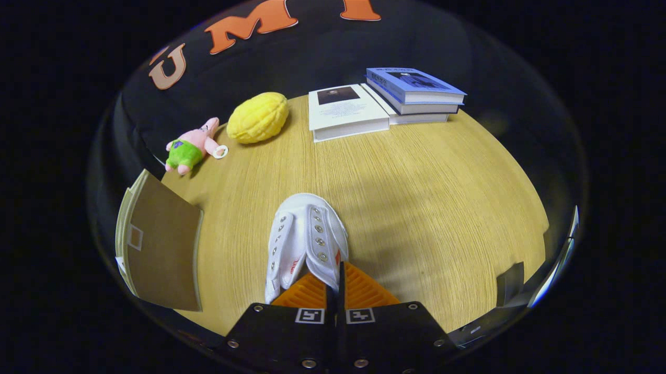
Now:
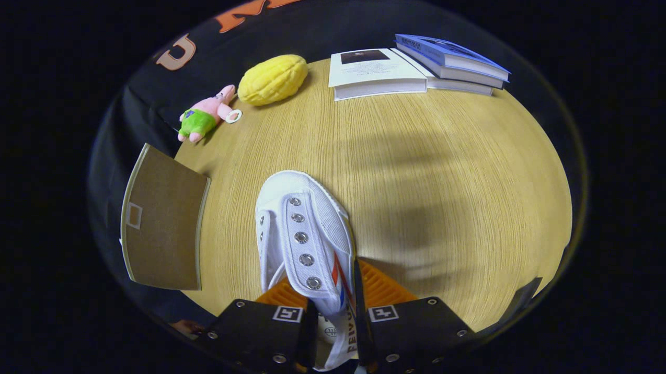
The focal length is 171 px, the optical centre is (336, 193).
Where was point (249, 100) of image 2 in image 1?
[237, 137]
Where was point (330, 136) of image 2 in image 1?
[312, 174]
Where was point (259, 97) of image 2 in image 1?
[247, 136]
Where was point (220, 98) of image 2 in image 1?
[206, 131]
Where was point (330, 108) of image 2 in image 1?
[311, 149]
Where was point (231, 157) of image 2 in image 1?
[223, 191]
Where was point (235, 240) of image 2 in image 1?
[236, 264]
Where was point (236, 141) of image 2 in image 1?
[225, 177]
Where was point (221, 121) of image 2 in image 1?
[207, 156]
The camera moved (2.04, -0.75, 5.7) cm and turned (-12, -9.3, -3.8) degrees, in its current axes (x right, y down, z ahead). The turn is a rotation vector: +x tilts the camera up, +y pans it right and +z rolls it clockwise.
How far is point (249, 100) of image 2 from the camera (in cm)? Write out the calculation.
In image 1: (237, 137)
Lens distortion: too large to triangulate
Depth by eye ≈ 29.3 cm
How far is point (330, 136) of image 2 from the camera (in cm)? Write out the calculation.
In image 1: (312, 174)
Lens distortion: too large to triangulate
Depth by eye ≈ 24.7 cm
